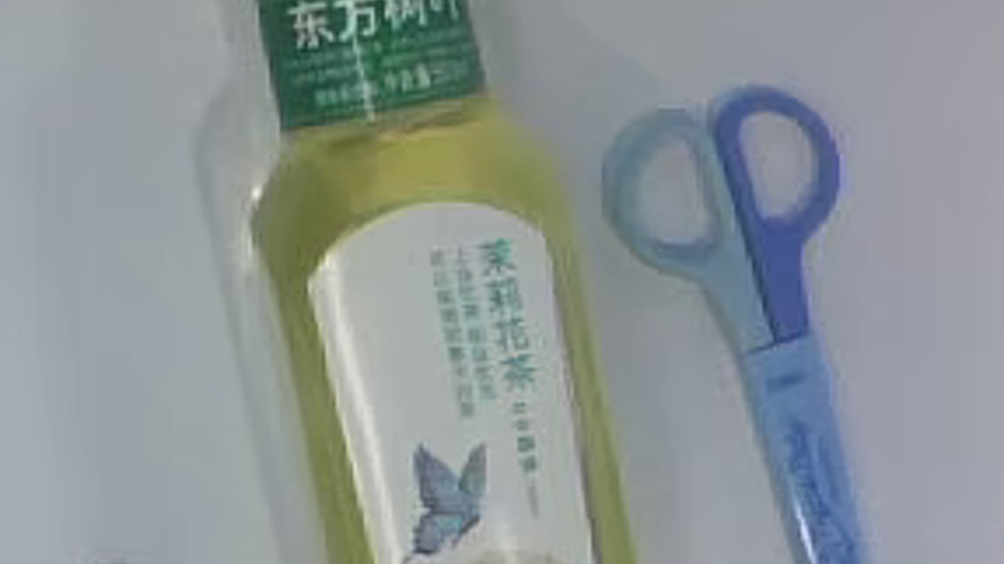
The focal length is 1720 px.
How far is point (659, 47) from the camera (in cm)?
38.1
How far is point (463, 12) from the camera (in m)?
0.334
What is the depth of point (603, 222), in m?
0.380
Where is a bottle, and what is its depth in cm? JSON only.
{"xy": [411, 222], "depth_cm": 31.2}
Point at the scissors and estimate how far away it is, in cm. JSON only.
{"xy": [743, 260], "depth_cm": 38.1}
